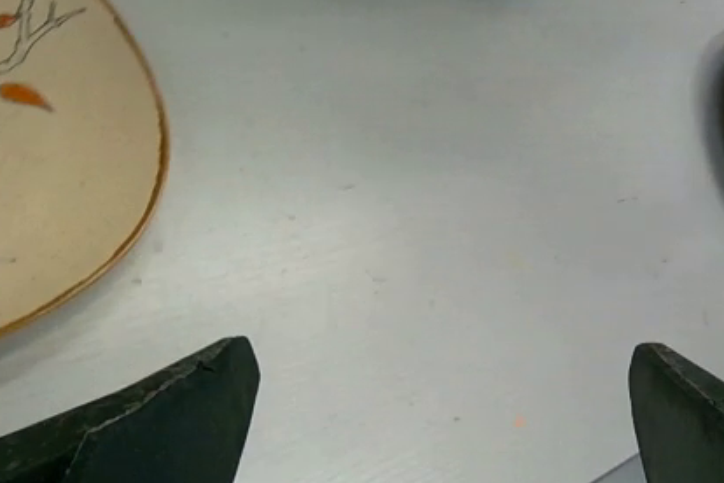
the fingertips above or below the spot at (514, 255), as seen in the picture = below
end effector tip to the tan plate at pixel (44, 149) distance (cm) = 24.9
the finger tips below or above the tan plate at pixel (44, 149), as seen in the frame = below
